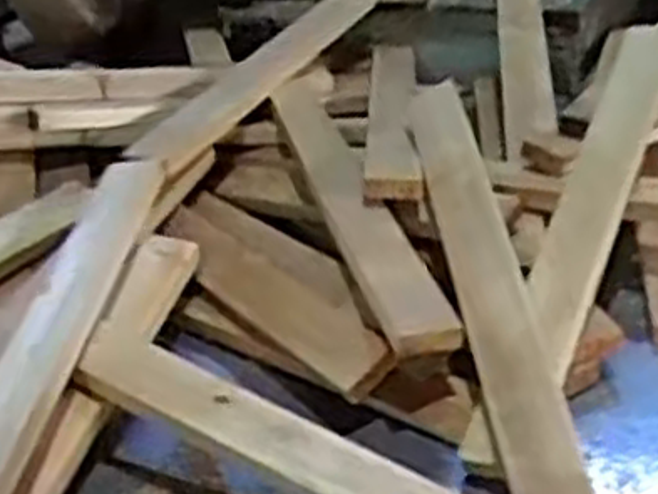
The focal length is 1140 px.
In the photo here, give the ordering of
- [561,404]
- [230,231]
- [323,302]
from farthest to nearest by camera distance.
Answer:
1. [230,231]
2. [323,302]
3. [561,404]

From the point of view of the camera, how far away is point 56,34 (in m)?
2.217

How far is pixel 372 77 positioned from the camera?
4.665 feet

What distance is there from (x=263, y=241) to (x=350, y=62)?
453mm

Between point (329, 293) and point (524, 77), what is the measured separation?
0.475 m

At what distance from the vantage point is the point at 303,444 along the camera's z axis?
789 millimetres

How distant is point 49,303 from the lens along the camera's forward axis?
3.042ft

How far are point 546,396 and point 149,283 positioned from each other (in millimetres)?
369

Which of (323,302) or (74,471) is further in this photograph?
(323,302)

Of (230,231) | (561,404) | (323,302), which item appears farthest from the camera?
(230,231)

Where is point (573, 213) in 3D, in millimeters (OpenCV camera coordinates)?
(213, -29, 988)

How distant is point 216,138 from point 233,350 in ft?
1.024

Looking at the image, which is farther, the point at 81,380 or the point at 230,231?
the point at 230,231

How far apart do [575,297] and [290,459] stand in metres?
0.275

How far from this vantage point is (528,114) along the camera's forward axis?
1291 millimetres

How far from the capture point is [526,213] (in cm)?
102.3

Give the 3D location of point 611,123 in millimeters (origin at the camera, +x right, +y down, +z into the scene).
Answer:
(269, -118, 1077)

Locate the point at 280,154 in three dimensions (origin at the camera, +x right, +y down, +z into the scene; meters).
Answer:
(-0.052, -0.099, 1.236)

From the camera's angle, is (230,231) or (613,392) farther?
(230,231)

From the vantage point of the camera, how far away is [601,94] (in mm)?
1122

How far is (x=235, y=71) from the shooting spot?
4.474 ft

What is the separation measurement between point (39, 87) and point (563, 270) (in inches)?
26.40

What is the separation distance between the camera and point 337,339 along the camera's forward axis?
938mm
